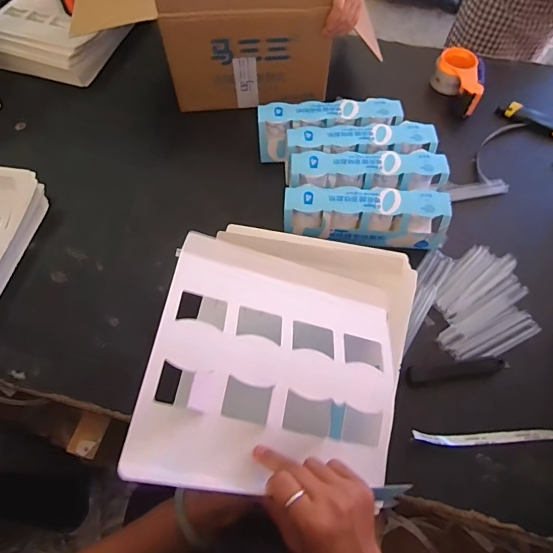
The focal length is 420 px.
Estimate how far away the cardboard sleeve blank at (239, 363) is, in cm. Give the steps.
Edge pixels: (135, 403), (393, 403)
Real span: about 28.1 cm
Span in the image = 393 - 135 = 258 px
Distance = focal length * real span / span in the image = 420 * 28.1 / 258 = 45.7 cm
